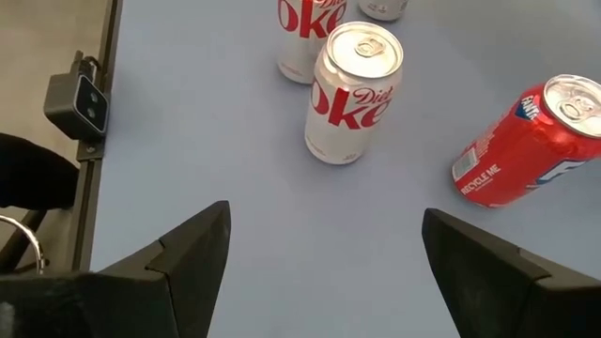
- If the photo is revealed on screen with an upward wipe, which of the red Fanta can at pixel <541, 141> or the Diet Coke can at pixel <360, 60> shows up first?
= the red Fanta can
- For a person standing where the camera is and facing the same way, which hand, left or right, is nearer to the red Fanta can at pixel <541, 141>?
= right
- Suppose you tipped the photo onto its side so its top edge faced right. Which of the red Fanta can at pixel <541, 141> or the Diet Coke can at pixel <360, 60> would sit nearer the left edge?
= the red Fanta can
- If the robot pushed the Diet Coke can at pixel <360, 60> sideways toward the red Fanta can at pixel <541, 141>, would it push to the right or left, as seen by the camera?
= right
